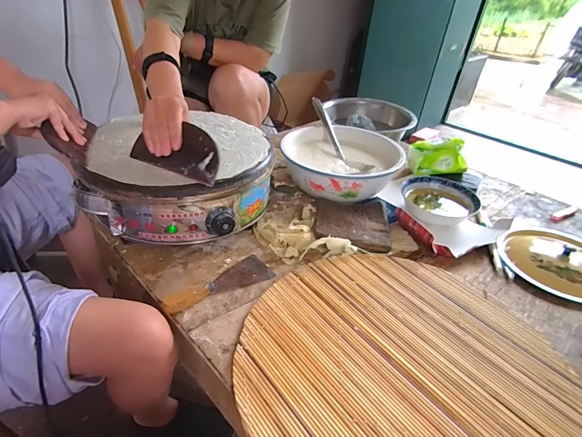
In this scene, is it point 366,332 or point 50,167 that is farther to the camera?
point 50,167

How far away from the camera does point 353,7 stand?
2178 mm

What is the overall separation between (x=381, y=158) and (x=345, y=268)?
1.197 ft

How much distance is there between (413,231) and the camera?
71.7 cm

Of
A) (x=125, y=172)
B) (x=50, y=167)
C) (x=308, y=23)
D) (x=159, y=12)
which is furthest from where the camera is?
(x=308, y=23)

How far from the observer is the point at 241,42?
3.392 feet

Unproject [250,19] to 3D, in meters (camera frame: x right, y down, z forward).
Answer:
(-0.116, -0.556, 1.018)

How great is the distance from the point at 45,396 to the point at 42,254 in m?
0.993

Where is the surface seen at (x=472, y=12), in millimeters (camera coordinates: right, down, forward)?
(1129, -1274, 2307)

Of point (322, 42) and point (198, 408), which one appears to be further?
point (322, 42)

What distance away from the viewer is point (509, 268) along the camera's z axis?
2.175 feet

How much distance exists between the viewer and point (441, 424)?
1.331 feet

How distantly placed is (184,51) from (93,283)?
2.360 feet

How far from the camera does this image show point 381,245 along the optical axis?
0.681 meters

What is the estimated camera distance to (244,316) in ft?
1.770

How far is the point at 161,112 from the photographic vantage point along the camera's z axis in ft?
1.905

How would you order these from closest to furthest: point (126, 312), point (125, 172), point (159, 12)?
point (126, 312) → point (125, 172) → point (159, 12)

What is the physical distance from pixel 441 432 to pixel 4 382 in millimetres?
568

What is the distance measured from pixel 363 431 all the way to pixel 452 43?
2548 mm

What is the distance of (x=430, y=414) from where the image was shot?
415 millimetres

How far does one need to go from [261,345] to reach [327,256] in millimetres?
234

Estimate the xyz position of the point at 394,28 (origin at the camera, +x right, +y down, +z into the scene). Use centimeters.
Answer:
(53.7, -98.3, 191.6)

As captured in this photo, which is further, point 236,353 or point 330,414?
point 236,353
